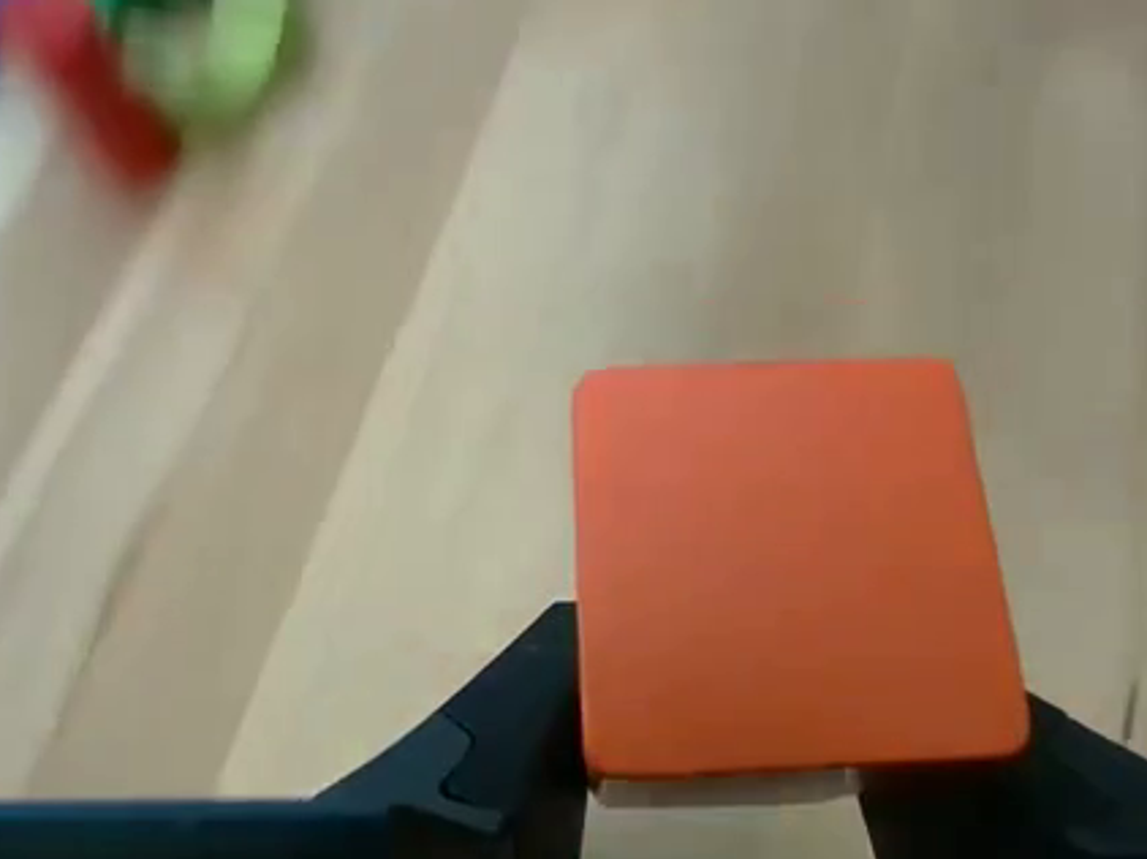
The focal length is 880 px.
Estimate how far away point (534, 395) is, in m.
0.274
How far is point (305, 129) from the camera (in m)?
0.308
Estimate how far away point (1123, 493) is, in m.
0.269
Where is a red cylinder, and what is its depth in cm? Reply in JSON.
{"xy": [126, 137], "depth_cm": 27.5}
